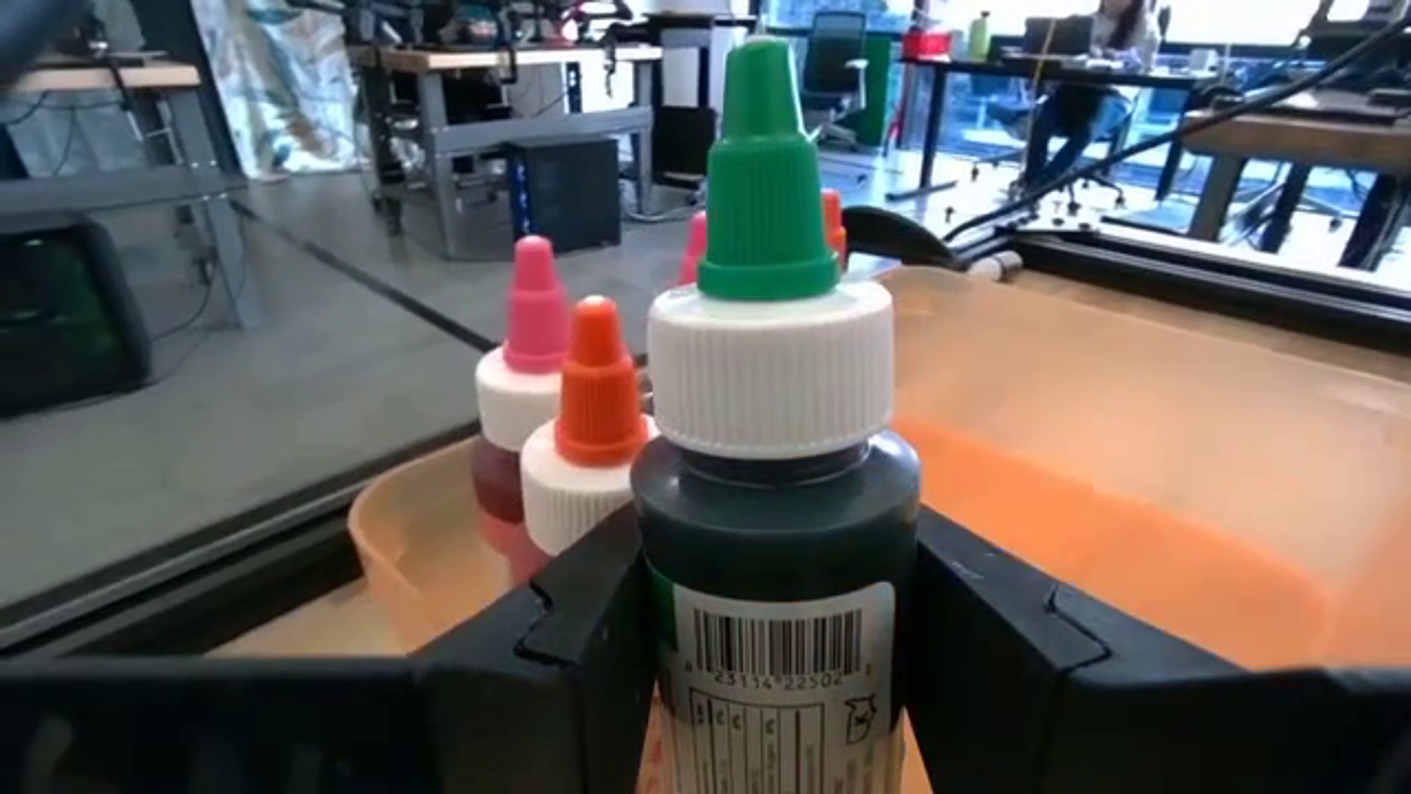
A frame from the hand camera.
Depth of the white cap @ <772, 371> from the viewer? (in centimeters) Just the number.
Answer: 7.0
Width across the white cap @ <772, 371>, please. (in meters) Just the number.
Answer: 0.015
